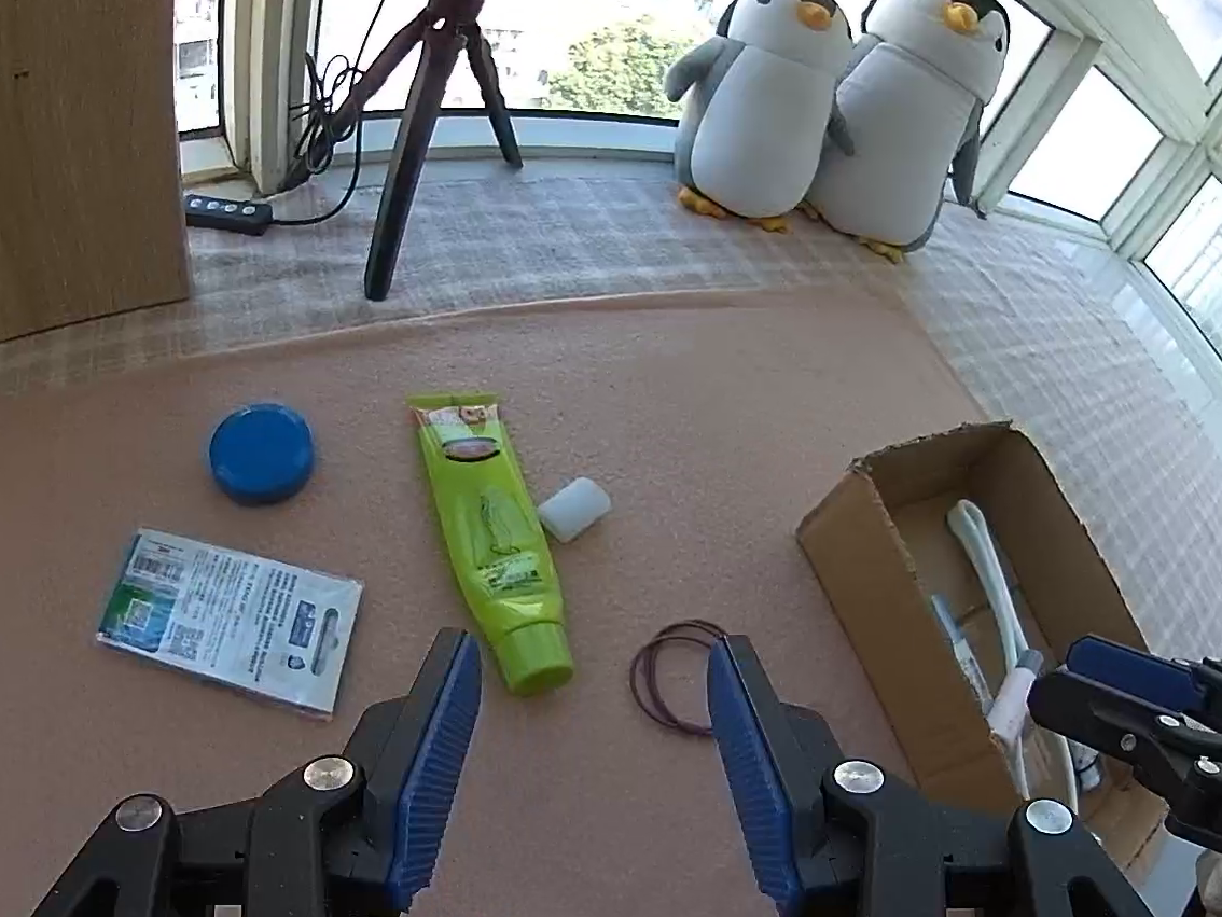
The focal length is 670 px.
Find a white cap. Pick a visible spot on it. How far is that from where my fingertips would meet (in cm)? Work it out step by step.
Where the fingertips would meet: at (594, 644), depth ~ 13.1 cm
White cap: at (581, 502), depth ~ 30.4 cm
Ahead = object depth - fingertip depth = 30.4 - 13.1 = 17.3 cm
Right of the fingertips ~ -0.6 cm
Down from the fingertips ~ -2.1 cm
Straight-line distance = sqrt(ahead**2 + right**2 + down**2) = sqrt(17.3**2 + (-0.6)**2 + (-2.1)**2) = 17.4 cm
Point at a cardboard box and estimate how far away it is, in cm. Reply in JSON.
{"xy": [880, 546], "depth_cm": 28.3}
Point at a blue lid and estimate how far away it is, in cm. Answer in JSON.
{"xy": [264, 449], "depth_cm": 27.2}
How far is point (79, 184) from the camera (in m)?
0.241
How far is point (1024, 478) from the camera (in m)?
0.362
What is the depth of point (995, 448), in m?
0.376
